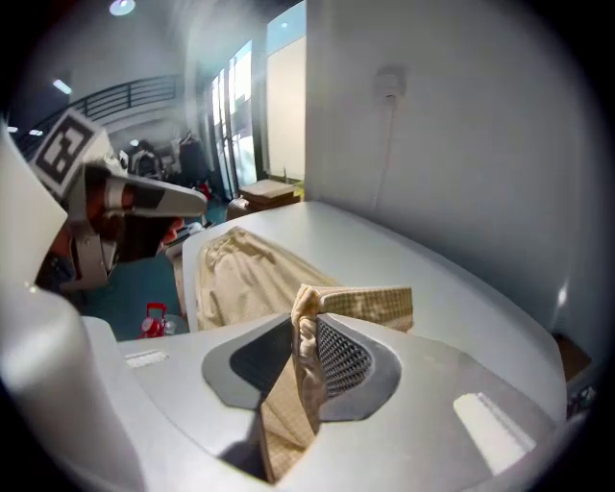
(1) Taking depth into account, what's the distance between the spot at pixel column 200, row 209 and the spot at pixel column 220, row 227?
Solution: Roughly 36.5 centimetres.
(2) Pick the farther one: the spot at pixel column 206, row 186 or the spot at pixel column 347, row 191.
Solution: The spot at pixel column 206, row 186 is farther.
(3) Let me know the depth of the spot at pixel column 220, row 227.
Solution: The camera is 45.8 centimetres from the spot at pixel column 220, row 227.
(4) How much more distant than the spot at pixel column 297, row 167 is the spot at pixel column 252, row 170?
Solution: About 43.0 centimetres further away.
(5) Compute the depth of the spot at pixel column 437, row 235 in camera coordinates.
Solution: It's 40.9 centimetres away.
